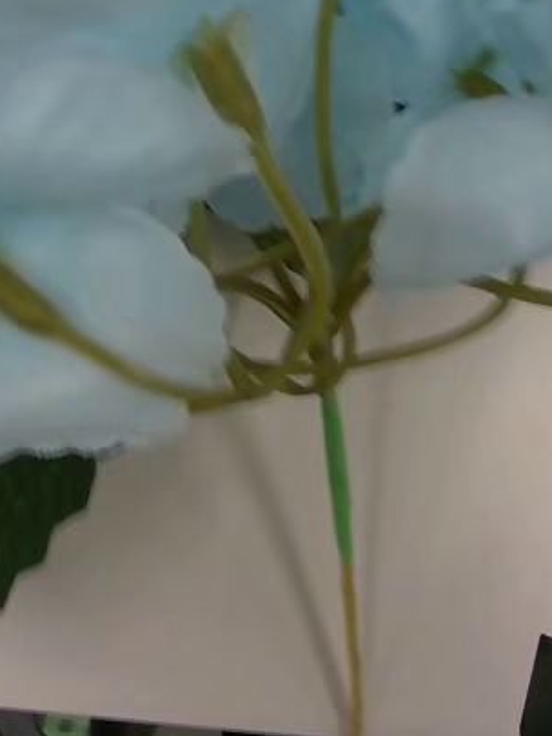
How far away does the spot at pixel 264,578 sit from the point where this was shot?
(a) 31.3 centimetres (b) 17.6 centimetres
b
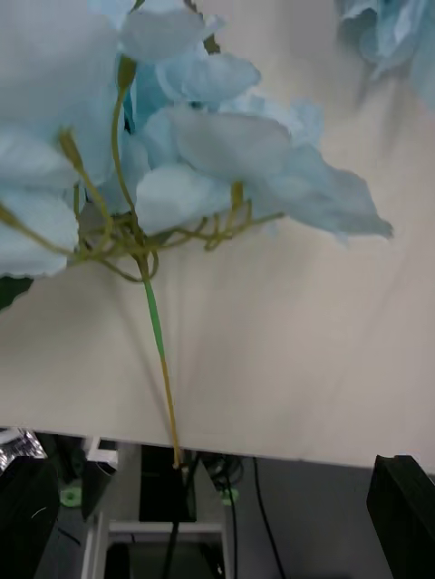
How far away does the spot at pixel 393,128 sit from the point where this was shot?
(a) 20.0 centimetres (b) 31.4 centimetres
a
